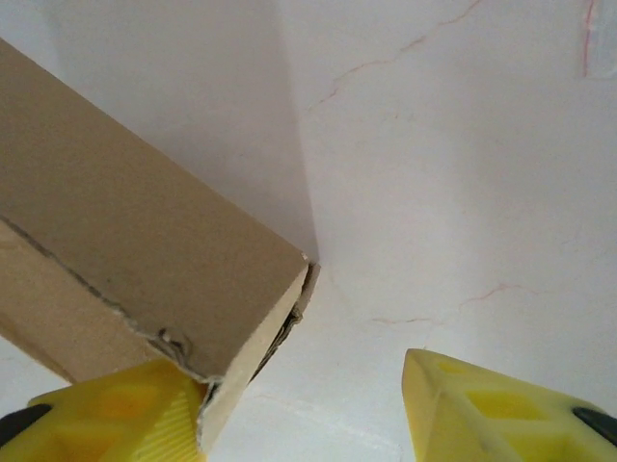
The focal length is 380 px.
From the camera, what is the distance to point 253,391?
247 millimetres

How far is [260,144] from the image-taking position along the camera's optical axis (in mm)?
249

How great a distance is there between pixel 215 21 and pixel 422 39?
138 millimetres

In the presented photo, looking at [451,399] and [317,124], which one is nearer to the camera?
[451,399]

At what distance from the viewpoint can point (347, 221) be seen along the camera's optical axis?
24.4 cm

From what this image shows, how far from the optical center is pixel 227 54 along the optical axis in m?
0.252

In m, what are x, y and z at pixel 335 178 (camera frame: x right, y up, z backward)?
(0.019, 0.034, -0.245)

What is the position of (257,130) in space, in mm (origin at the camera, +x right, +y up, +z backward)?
(-32, 66, -250)

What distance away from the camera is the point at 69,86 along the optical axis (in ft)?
0.858

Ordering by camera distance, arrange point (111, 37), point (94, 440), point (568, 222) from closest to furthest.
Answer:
point (94, 440), point (568, 222), point (111, 37)

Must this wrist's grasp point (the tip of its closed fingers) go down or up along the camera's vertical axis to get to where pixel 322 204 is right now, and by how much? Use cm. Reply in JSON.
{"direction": "up", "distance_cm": 5.1}

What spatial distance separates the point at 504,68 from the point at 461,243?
0.114 metres

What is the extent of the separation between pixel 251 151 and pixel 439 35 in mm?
142

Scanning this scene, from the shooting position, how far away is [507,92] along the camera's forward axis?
0.775 feet

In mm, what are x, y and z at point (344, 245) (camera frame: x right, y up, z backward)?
(24, -10, -244)

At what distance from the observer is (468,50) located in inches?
9.41

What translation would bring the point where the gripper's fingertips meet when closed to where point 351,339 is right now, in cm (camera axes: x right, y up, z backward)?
(2.7, -3.6, -14.8)

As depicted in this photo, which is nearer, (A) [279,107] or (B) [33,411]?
(B) [33,411]

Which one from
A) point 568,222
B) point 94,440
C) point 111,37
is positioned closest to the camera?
point 94,440

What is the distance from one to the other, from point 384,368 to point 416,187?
0.384 ft

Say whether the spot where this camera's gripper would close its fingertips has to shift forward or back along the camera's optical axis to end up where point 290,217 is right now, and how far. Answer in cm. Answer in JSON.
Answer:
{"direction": "forward", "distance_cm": 15.3}

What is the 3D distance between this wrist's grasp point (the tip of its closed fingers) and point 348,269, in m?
0.152

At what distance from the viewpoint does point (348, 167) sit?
24.4cm

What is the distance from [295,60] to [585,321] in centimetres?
24.6

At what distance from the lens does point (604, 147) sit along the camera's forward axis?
0.231 meters

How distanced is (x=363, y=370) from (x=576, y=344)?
0.131 meters
